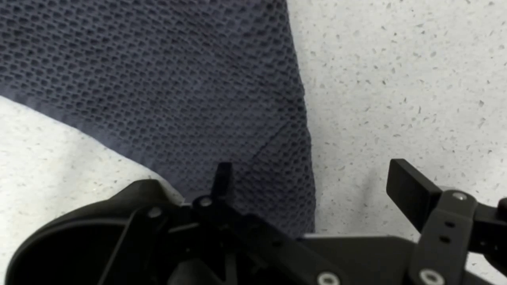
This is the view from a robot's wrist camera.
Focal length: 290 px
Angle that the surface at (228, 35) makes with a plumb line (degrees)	81
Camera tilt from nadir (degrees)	23
